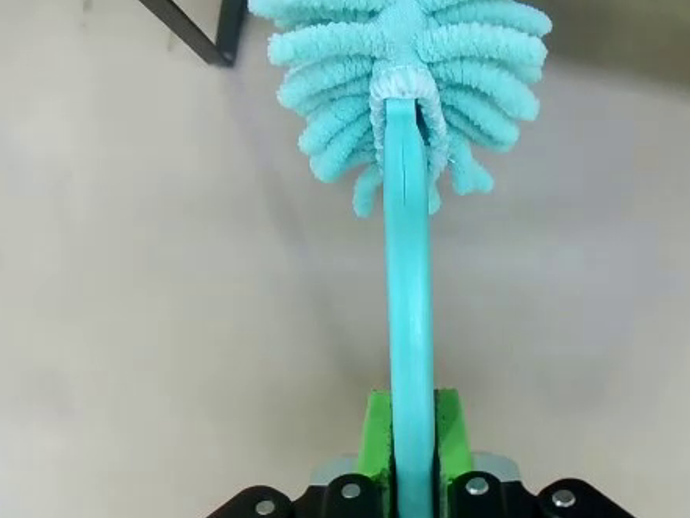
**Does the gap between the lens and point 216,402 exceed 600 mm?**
no

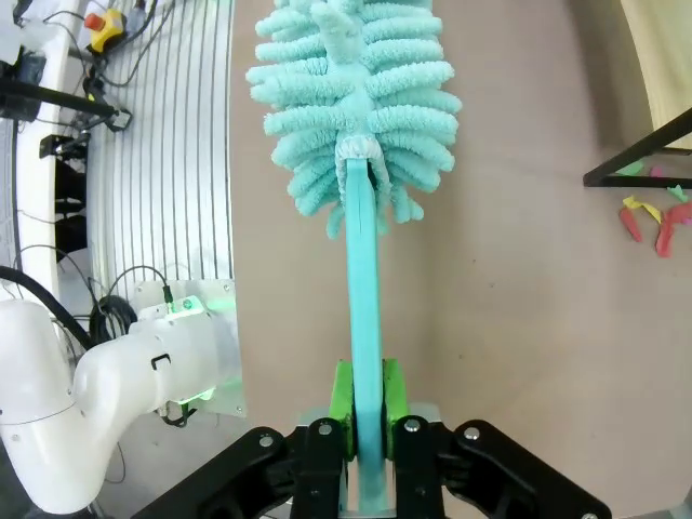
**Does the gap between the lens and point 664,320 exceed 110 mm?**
yes

